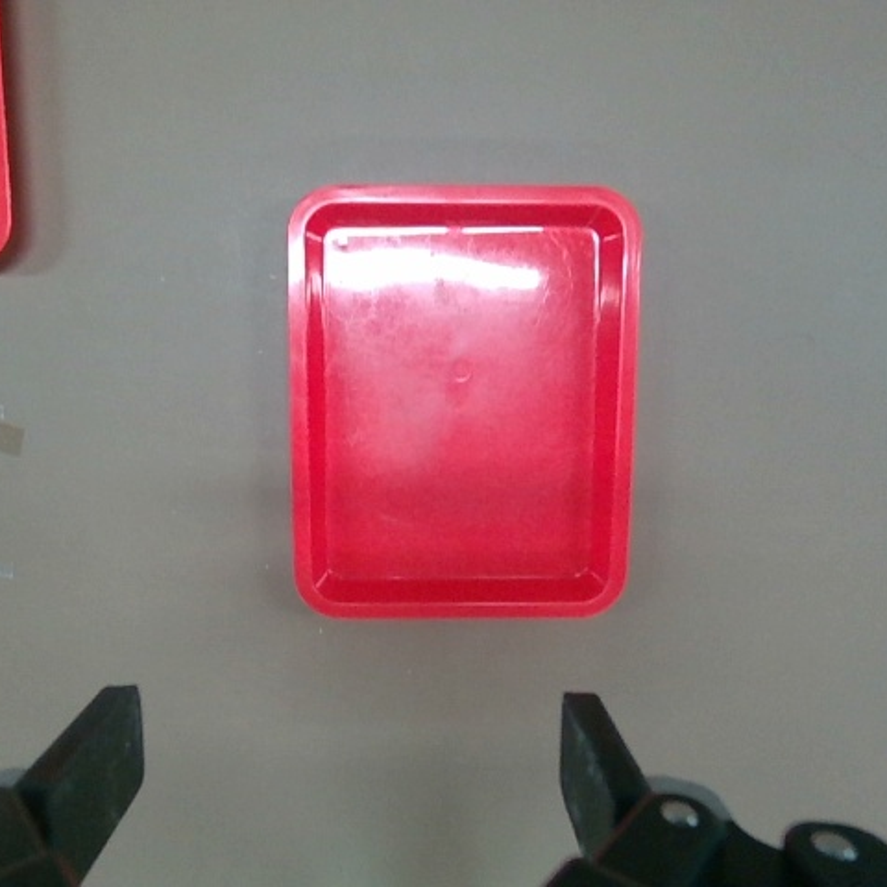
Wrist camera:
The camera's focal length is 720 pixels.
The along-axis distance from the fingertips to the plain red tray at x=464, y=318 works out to 0.42m.
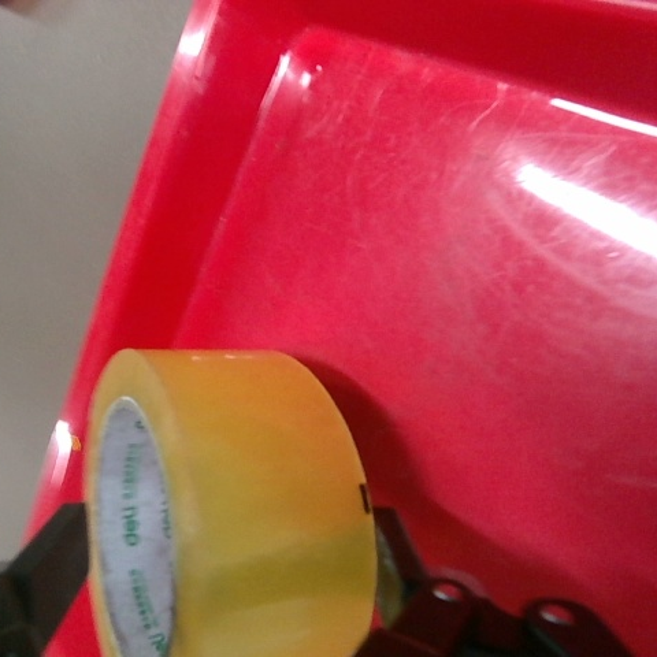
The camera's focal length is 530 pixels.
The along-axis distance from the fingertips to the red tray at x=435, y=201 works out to 0.01m.
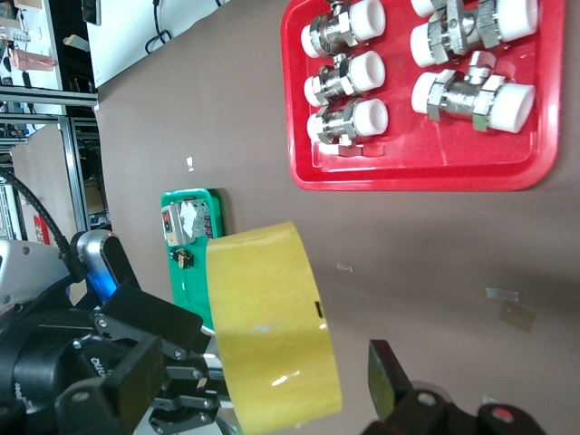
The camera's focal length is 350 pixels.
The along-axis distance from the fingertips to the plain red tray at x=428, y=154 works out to 0.25m.
